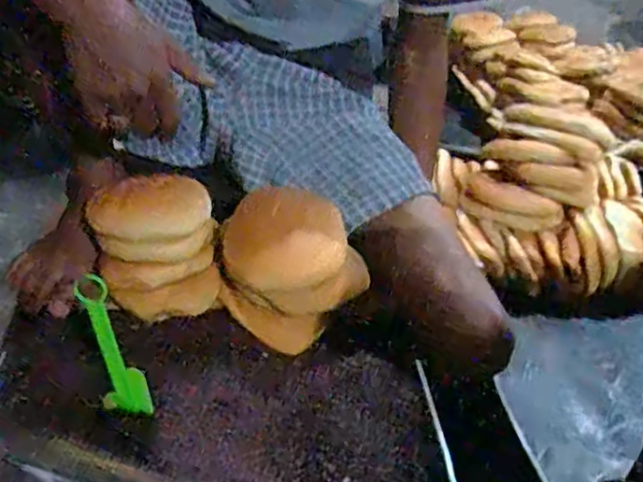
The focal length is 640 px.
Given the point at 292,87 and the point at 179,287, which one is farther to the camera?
the point at 292,87

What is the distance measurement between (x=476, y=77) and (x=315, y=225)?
139.2cm

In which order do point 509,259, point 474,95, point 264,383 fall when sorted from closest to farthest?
1. point 264,383
2. point 509,259
3. point 474,95

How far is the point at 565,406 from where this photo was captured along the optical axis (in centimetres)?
90.1

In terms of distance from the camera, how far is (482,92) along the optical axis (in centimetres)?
189.1

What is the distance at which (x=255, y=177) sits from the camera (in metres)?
0.82

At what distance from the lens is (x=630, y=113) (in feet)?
5.22

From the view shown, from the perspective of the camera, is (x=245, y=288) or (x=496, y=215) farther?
(x=496, y=215)

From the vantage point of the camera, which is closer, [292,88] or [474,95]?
[292,88]

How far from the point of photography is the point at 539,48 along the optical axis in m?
1.98

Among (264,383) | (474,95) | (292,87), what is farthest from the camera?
(474,95)

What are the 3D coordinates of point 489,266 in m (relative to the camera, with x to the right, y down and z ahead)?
(0.256, 0.039, 0.995)

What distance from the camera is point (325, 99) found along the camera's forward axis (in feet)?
2.67

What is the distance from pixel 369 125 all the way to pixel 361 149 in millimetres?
36

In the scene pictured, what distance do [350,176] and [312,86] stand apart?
0.413 feet

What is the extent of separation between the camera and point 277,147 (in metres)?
0.81

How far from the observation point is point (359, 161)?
801 millimetres

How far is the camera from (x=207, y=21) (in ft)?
2.57

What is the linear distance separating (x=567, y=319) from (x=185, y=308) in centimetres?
64.9

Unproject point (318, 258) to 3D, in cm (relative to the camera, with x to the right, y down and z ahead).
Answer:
(-0.4, 1.9, 71.7)

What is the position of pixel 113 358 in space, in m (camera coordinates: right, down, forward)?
(-0.189, 0.107, 0.572)

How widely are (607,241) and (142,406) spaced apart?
768mm

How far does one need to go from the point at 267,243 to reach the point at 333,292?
9.2 cm
